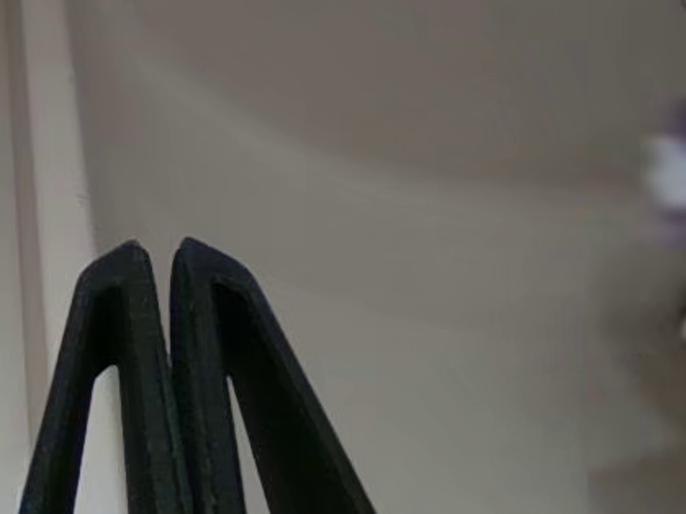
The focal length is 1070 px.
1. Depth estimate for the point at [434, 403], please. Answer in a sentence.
I'd estimate 42.2 centimeters.
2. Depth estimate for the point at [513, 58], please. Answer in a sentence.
I'd estimate 48.4 centimeters.
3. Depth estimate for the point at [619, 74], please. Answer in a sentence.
I'd estimate 50.3 centimeters.
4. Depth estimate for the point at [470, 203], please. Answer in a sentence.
I'd estimate 50.4 centimeters.
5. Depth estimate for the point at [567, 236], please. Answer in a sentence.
I'd estimate 50.7 centimeters.
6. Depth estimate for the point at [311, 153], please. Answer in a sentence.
I'd estimate 47.7 centimeters.
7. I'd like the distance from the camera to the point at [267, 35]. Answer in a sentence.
It's 44.7 centimeters away.
